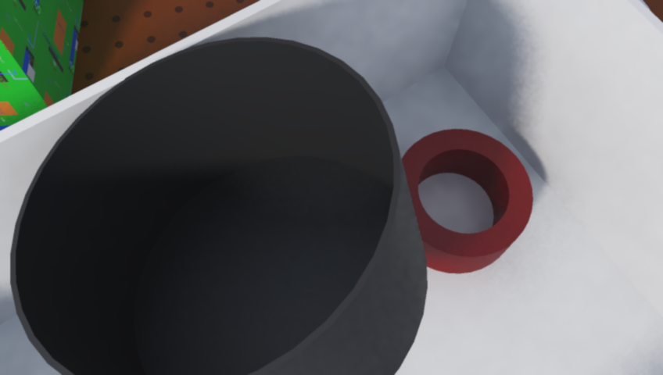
Q: Which is closer: the surface at (561, 158), the surface at (63, 306)?
Options: the surface at (63, 306) | the surface at (561, 158)
A: the surface at (63, 306)
Q: The surface at (539, 87) is how far from the camera?
Options: 52.7 cm | 36.4 cm
A: 52.7 cm
Q: What's the distance to the surface at (181, 112) from the camera position?
Options: 40.0 cm | 74.2 cm | 21.5 cm
A: 40.0 cm
Q: The surface at (480, 235) is how far from the camera?
Options: 34.2 cm | 78.8 cm | 51.9 cm
A: 51.9 cm
Q: From where the camera sits, does the surface at (66, 73) lie nearer than the surface at (173, 197)?
Options: No | Yes
A: No
